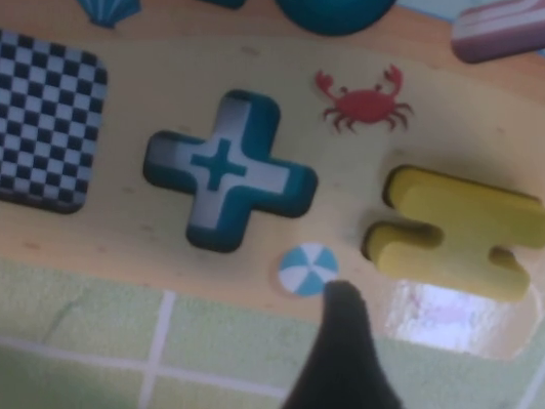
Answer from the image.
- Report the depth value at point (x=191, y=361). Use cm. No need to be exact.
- Around 16 centimetres.
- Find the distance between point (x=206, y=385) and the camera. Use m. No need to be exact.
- Close to 0.16 metres.
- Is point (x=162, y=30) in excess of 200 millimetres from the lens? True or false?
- False
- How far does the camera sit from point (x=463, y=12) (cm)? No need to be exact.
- About 12 centimetres.
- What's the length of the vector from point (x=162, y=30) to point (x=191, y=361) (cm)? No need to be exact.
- Roughly 8 centimetres.
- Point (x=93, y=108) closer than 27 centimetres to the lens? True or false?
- True
